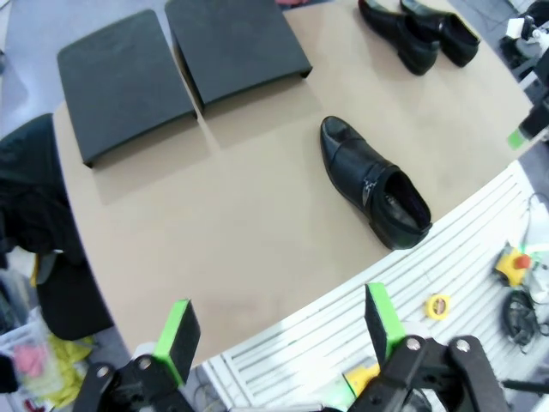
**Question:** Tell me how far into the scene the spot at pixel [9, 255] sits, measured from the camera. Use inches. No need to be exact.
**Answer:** 31 in

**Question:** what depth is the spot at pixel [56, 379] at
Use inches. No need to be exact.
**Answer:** 40 in

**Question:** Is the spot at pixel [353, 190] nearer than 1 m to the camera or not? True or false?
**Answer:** True

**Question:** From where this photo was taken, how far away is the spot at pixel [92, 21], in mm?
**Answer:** 1677 mm

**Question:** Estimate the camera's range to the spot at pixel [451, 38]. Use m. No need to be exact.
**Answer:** 0.62 m

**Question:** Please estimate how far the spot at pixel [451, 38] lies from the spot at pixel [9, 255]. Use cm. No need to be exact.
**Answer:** 148 cm

